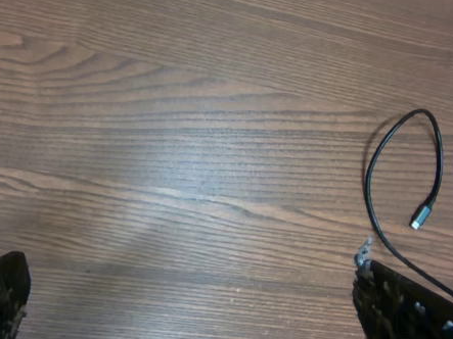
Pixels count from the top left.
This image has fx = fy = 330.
Prompt: what depth is the connector at (424, 209) at
Report lengths in cm. Leave out the unit.
Response: 36.1

Prompt: Could you tell me how far to the left or right the connector at (424, 209) is from the fingers? Report lengths in cm.
Response: right by 25.0

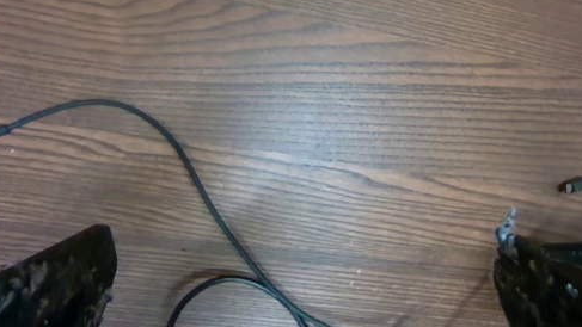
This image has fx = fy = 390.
Prompt: what depth is the connector at (575, 184) at
Report lengths in cm. Leave out the unit.
Response: 36.4

Prompt: Could you tell me how far to the left or right the connector at (575, 184) is from the fingers? Report lengths in cm.
Response: right by 24.9

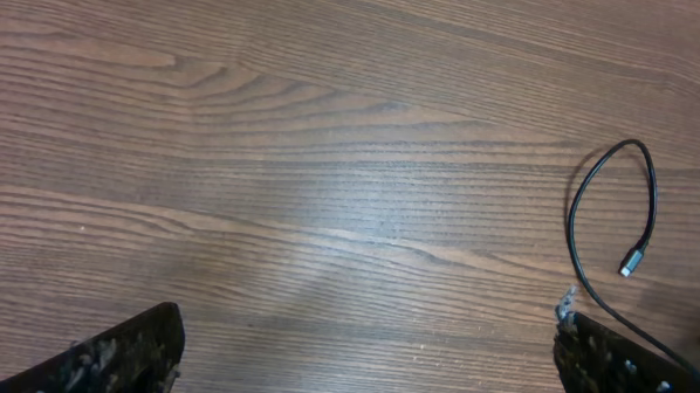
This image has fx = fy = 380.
Prompt: what depth is the connector at (633, 257) at
Report lengths in cm. Leave out the unit.
Response: 36.1

Prompt: Could you tell me how far to the left or right the connector at (633, 257) is from the fingers? Report lengths in cm.
Response: right by 24.7

